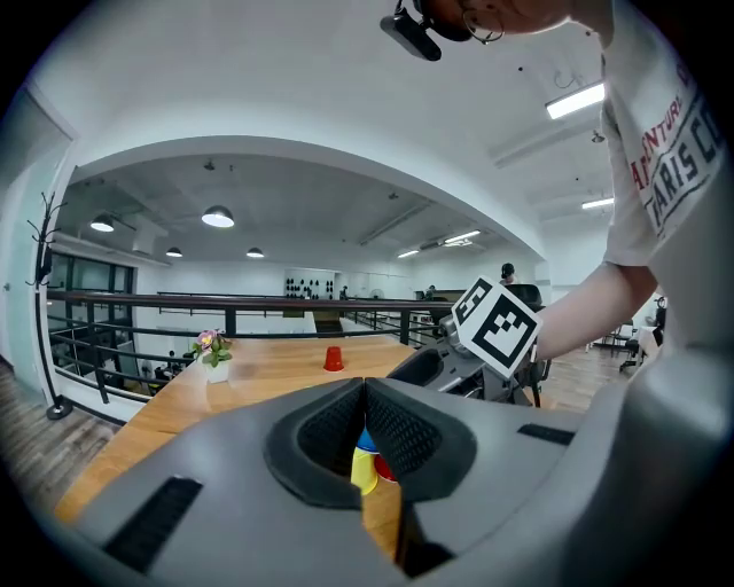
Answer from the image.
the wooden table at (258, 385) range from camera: 0.41 m
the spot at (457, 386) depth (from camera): 0.15 m
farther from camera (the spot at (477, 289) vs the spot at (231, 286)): the spot at (231, 286)
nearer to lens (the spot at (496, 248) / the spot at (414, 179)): the spot at (414, 179)
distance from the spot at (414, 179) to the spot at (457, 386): 1.71 m
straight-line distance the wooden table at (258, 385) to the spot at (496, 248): 5.98 m
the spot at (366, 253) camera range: 5.91 m
